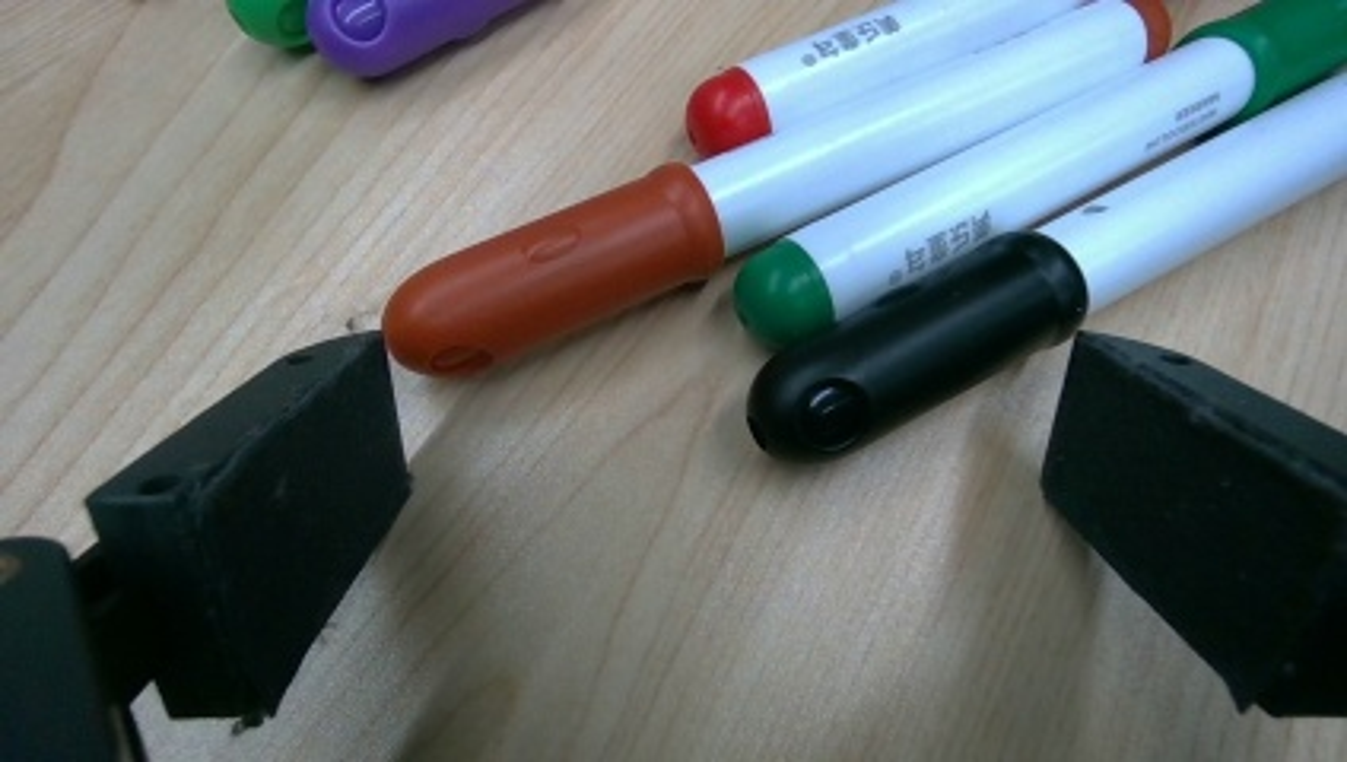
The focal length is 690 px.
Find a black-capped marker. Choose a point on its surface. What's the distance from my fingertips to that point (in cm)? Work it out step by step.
Where the fingertips would meet: at (735, 420), depth ≈ 11.2 cm
Black-capped marker: at (922, 341), depth ≈ 8.6 cm
Forward = object depth − fingertip depth = 8.6 − 11.2 = -2.6 cm
Right of the fingertips ≈ 2.1 cm
Down from the fingertips ≈ -1.1 cm
Straight-line distance = √(forward² + right² + down²) = √((-2.6)² + 2.1² + (-1.1)²) = 3.5 cm
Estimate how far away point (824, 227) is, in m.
0.095
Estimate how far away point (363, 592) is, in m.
0.090
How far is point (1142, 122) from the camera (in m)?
0.104
